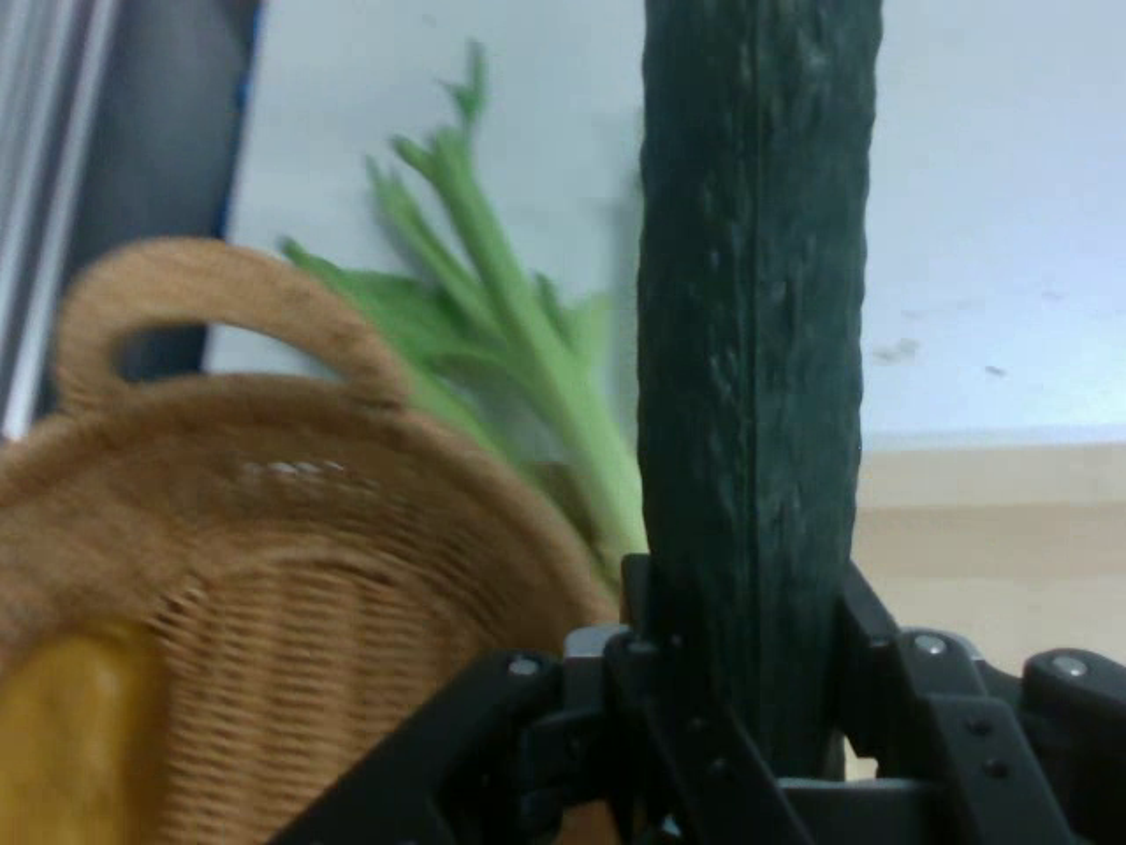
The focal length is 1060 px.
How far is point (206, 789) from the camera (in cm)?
36.1
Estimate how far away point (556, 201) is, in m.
0.42
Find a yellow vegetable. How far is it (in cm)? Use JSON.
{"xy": [62, 738], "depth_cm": 32.1}
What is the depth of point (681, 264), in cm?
13.9
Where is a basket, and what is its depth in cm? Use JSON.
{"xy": [299, 580], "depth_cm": 37.8}
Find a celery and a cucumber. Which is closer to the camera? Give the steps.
Celery: pixel (512, 335), depth ≈ 38.6 cm
Cucumber: pixel (757, 354), depth ≈ 13.8 cm
Depths: 13.8 < 38.6
Closer to the camera: cucumber
